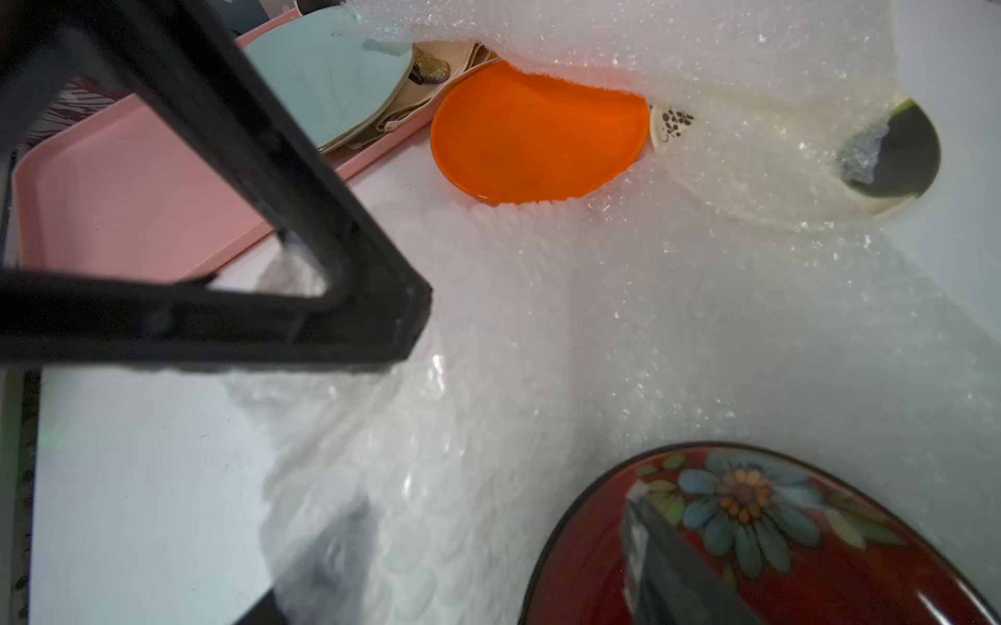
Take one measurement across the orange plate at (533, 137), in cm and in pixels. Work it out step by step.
Actual size ≈ 14.7 cm
Opposite edges: (435, 117), (628, 166)
Apparent size = √((628 − 435)² + (166 − 117)²) = 199 px
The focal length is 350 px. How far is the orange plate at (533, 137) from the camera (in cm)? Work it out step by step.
Distance from the camera = focal length × actual size / apparent size = 350 × 14.7 / 199 = 25.9 cm
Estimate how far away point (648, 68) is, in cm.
22.9
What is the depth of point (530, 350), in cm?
19.1
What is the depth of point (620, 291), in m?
0.200
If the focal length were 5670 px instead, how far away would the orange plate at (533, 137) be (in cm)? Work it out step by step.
Distance from the camera = focal length × actual size / apparent size = 5670 × 14.7 / 199 = 418.8 cm
